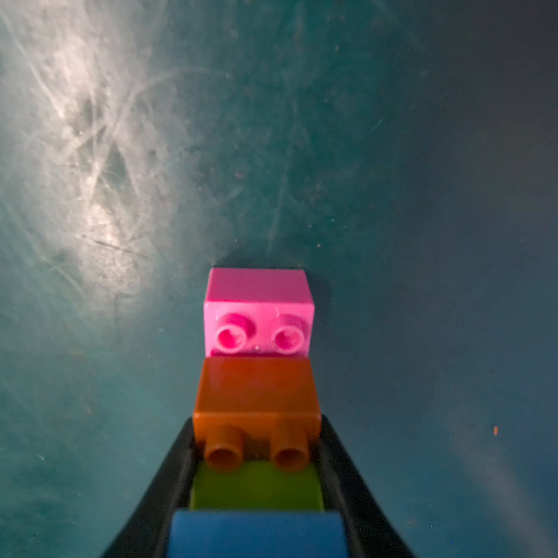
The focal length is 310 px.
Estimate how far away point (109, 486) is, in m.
0.157
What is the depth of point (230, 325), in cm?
8.4
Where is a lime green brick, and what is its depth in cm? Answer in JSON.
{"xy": [288, 485], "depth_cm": 7.4}
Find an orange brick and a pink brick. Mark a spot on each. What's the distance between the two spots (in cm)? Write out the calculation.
Orange brick: pixel (257, 398), depth ≈ 7.8 cm
Pink brick: pixel (257, 303), depth ≈ 8.5 cm
Gap in the image plane ≈ 2.1 cm
Depth gap = 8.5 - 7.8 = 0.7 cm
Distance = sqrt(gap in the image plane^2 + depth gap^2) = sqrt(2.1^2 + 0.7^2) = 2.2 cm
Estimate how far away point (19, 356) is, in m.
0.120
